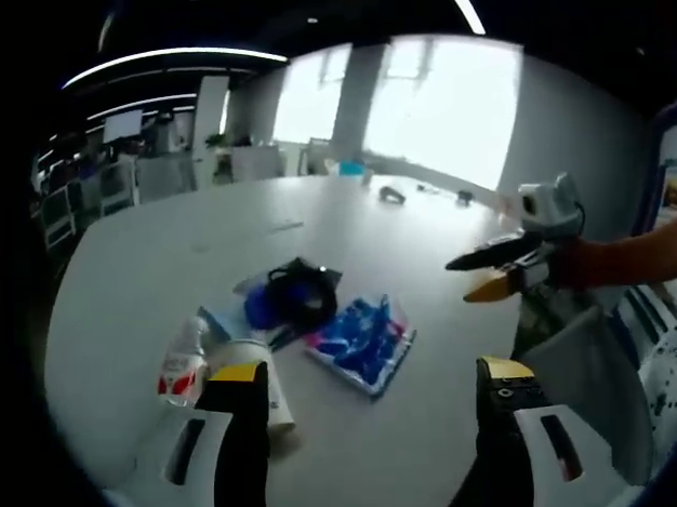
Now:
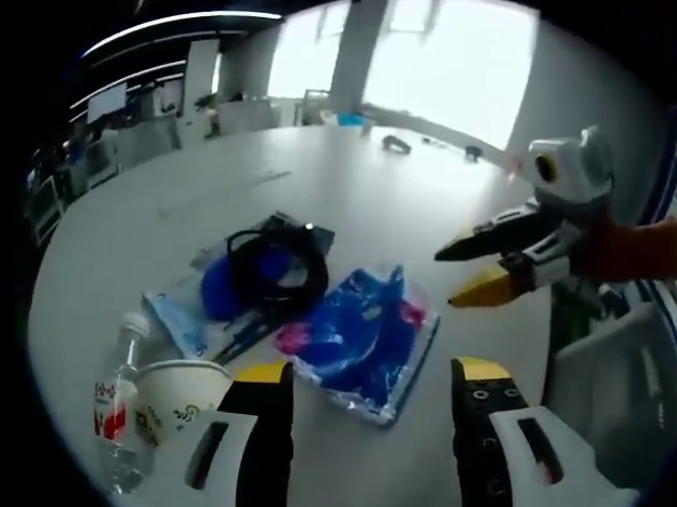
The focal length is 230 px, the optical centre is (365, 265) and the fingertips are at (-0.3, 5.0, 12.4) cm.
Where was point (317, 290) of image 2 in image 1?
[329, 312]
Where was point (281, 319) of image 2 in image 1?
[305, 330]
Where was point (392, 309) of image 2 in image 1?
[381, 325]
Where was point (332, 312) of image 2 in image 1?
[340, 326]
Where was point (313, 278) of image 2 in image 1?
[327, 303]
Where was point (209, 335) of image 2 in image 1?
[255, 335]
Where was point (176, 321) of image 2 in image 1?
[228, 326]
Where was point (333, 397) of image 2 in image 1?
[341, 372]
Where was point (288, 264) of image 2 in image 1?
[309, 293]
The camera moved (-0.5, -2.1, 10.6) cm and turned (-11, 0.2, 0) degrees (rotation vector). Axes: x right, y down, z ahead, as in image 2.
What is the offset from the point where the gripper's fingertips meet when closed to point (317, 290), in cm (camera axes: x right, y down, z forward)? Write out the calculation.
Same point in image 1: (329, 312)
Lens distortion: small
Corrected for the turn = (329, 312) rotated by (11, -0.2, 0) degrees = (329, 267)
Shift in y = 267 − 290 = -23 px
Pixels from centre = 267 − 265 = 2 px
Depth = (focal length × move down − pixels from centre × move ahead) ÷ shift = (230 × (-2.1) − 2 × 10.6) ÷ (-23) = (-483 − 21.2) ÷ (-23) = -504.2 ÷ (-23) = 21.9 cm
Right of the camera = (x − centre x) × depth ÷ focal length = (317 − 365) × 21.9 ÷ 230 = -4.6 cm
Down from the camera = (y − centre y) × depth ÷ focal length = (290 − 265) × 21.9 ÷ 230 = 2.4 cm
Offset = (right, down, depth) − fingertips = (-4.6, 2.4, 21.9) − (-0.3, 5.0, 12.4) = (-4.3, -2.6, 9.5) cm
If I closed now, would that point be between the fingertips? no
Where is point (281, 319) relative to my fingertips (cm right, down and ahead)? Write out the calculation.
Same point in image 1: (305, 330)
Lens distortion: small
Corrected for the turn = (305, 330) rotated by (11, -0.2, 0) degrees = (306, 284)
Shift in y = 284 − 319 = -35 px
Pixels from centre = 284 − 265 = 19 px
Depth = (focal length × move down − pixels from centre × move ahead) ÷ shift = (230 × (-2.1) − 19 × 10.6) ÷ (-35) = (-483 − 201.4) ÷ (-35) = -684.4 ÷ (-35) = 19.6 cm
Right of the camera ≈ -7.6 cm
Down from the camera ≈ 4.9 cm
Offset = (right, down, depth) − fingertips = (-7.6, 4.9, 19.6) − (-0.3, 5.0, 12.4) = (-7.3, -0.1, 7.2) cm
If I closed now, would that point be between the fingertips? no
